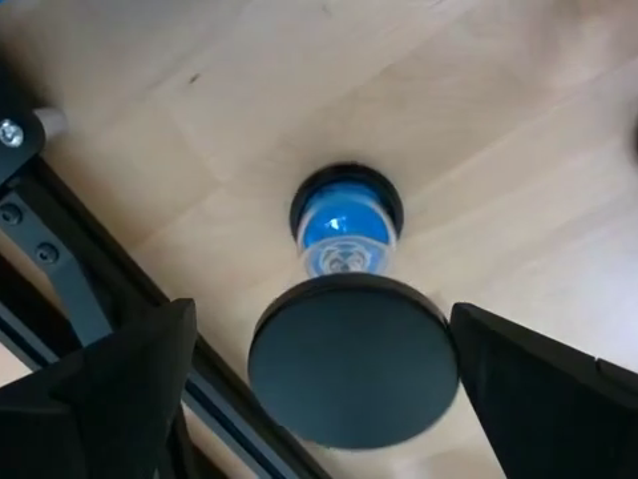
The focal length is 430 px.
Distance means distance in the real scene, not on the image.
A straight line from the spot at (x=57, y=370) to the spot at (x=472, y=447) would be 238 mm long.
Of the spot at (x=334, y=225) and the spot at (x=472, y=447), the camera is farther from the spot at (x=472, y=447).
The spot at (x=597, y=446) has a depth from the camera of 66 mm.
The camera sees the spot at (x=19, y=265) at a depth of 194 mm.
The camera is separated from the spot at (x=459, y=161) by 176 mm.
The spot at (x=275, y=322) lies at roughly 87 mm from the camera.
